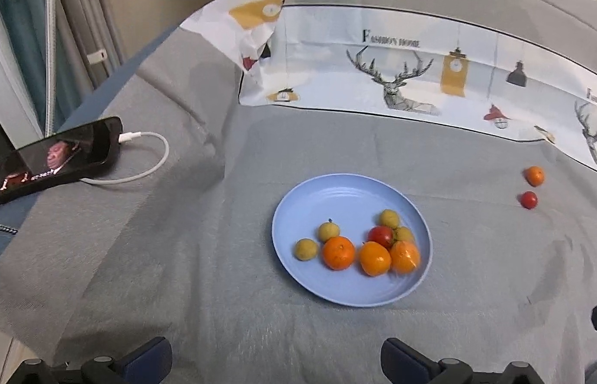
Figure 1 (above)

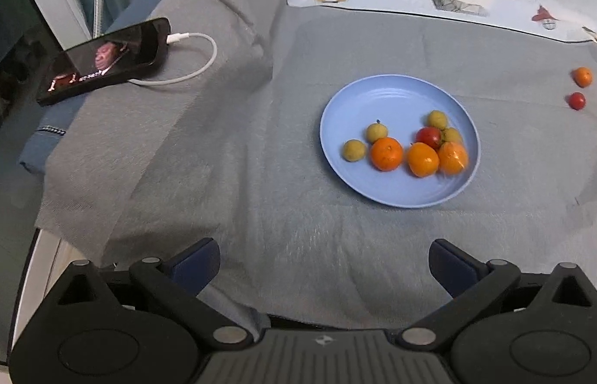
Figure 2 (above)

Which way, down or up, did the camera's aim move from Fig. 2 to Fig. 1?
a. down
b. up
b
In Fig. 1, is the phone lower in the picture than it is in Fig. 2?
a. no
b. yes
b
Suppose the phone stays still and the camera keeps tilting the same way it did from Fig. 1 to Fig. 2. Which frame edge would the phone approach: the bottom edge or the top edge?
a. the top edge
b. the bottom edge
a
